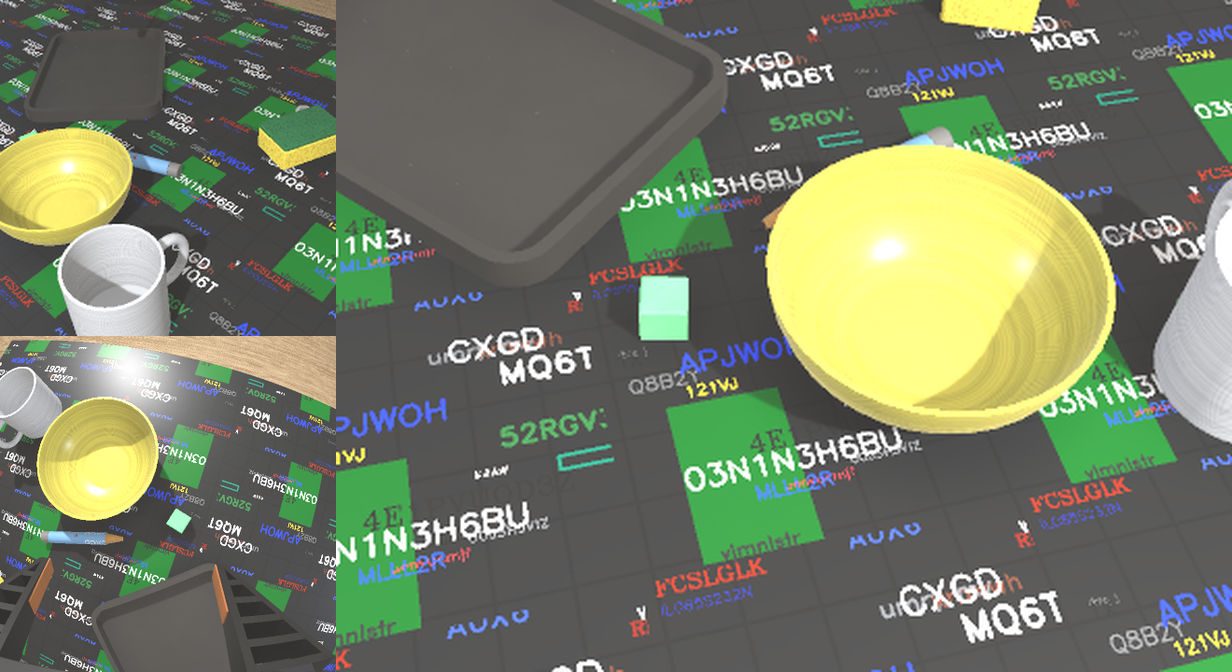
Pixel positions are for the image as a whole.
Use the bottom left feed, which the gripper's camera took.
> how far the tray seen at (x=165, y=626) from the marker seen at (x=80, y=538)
Approximately 0.174 m.
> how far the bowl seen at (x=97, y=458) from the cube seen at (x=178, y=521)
Approximately 0.154 m.
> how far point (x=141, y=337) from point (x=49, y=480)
Approximately 1.498 m.
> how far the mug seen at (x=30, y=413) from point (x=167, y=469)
Approximately 0.217 m.
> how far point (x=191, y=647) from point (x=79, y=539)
Approximately 0.222 m.
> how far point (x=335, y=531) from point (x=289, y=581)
Approximately 0.107 m.
